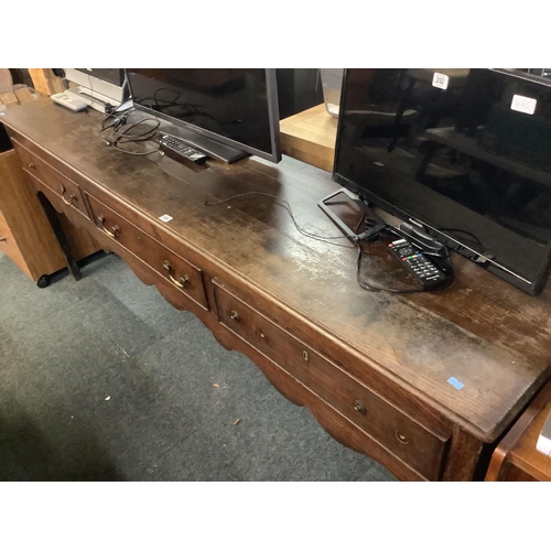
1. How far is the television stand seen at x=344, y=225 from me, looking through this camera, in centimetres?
160.0cm, roughly.
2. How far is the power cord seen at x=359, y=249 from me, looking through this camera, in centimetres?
152.7cm, roughly.
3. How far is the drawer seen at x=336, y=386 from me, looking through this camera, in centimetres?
138.9cm, roughly.
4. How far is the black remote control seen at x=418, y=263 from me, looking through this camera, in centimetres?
144.8cm, roughly.
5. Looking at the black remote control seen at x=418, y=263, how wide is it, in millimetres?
Somewhere near 48mm.
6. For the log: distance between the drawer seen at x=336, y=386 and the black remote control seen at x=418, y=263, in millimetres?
About 337mm, straight-line.
